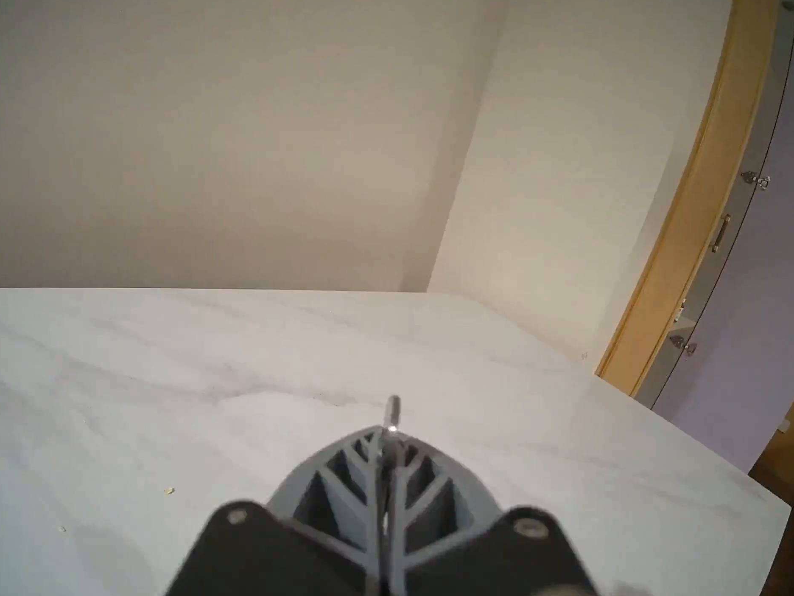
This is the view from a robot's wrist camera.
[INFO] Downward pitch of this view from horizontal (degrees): 18
